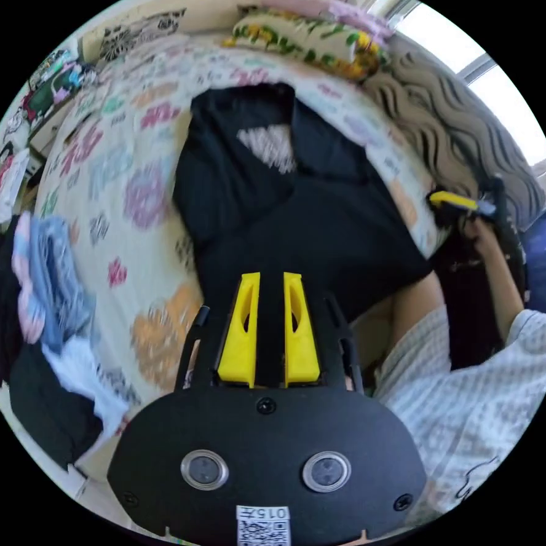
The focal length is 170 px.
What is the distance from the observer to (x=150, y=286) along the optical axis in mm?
290

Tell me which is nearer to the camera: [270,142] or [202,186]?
[202,186]

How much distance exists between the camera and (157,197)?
30.6 centimetres

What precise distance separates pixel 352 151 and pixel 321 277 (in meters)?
0.425

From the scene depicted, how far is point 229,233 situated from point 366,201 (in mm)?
368

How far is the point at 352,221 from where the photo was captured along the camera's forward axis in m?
0.385

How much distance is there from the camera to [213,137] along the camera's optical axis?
315mm

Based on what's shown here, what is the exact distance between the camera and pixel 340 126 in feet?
1.467

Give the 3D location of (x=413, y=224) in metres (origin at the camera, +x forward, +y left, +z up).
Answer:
(0.465, -0.487, 0.165)

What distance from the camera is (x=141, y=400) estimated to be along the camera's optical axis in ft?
0.806

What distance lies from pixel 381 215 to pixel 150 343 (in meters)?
0.640

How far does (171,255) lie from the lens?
30.6 centimetres

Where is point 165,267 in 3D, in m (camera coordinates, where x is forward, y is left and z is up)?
(0.301, 0.211, 0.011)

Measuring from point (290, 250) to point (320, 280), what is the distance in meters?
0.086

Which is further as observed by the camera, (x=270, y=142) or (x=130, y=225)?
(x=270, y=142)

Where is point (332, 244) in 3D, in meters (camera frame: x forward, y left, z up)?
(0.363, -0.131, 0.063)

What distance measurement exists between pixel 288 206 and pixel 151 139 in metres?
0.430

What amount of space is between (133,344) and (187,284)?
0.581 feet

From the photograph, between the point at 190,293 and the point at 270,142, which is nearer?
the point at 190,293

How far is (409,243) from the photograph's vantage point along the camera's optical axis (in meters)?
0.420

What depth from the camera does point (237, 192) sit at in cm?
33.1
